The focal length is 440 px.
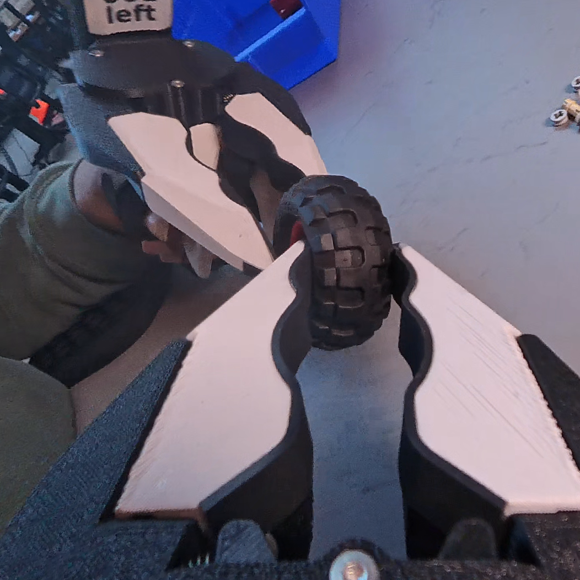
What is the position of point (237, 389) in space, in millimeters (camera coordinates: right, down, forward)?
(-8, 19, 84)

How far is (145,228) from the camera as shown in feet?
0.771

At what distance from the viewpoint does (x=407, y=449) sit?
7.3 cm

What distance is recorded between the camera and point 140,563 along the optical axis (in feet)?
0.197

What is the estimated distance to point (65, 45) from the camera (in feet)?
16.335

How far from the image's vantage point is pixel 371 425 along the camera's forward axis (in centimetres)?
18.6

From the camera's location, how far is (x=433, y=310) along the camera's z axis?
9.8 centimetres

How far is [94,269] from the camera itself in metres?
0.333

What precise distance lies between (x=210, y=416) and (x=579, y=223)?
6.54 inches

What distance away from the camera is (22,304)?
14.25 inches

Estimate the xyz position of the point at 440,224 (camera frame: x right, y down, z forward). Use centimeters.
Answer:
(7.8, -3.3, 21.7)

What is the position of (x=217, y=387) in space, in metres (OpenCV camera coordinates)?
(-0.012, 0.018, 0.085)

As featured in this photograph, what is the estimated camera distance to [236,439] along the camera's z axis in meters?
0.075
